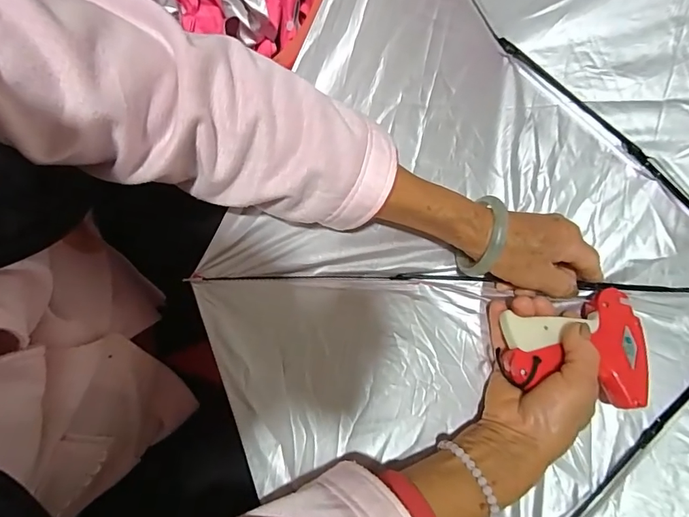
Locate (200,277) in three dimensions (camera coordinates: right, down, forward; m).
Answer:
(-0.111, 0.014, 0.335)

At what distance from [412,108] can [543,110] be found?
0.130 m

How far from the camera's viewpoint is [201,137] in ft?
0.880

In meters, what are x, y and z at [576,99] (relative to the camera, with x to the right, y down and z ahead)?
(0.222, -0.152, 0.418)

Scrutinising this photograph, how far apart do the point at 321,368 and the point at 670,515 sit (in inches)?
11.84

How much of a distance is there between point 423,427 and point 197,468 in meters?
0.198

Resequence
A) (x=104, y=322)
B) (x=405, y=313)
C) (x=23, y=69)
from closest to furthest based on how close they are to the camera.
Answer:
(x=23, y=69) < (x=104, y=322) < (x=405, y=313)

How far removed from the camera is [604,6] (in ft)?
1.338

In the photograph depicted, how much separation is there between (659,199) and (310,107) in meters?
0.339

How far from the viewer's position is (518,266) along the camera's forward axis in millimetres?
354

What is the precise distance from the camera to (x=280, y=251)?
36.1 centimetres

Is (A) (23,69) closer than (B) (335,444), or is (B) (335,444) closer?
(A) (23,69)

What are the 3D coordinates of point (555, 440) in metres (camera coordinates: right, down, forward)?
(0.153, 0.132, 0.317)

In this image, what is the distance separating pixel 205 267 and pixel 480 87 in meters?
0.304

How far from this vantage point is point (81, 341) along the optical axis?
288 millimetres

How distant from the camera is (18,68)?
19.7 cm

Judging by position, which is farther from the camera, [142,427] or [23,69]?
[142,427]

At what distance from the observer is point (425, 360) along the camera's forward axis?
1.237 ft

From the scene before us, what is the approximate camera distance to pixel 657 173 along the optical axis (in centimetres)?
40.8

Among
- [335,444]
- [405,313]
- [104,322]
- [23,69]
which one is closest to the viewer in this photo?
[23,69]

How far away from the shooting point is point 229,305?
0.342 m

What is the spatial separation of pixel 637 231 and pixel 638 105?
0.118m

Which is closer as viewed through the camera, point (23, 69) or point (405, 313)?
point (23, 69)
